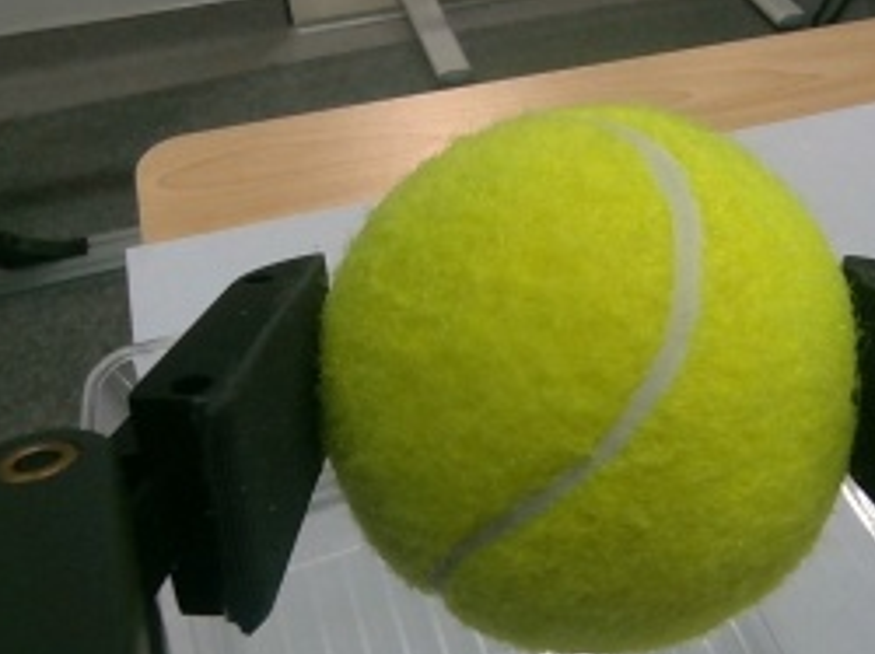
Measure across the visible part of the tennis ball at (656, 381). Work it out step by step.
True size ≈ 6.5 cm
Edge pixels: (323, 381), (852, 381)
Size in pixels = 852 - 323 = 529 px
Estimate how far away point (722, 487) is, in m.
0.082
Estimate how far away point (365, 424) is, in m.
0.092
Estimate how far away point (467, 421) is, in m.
0.083
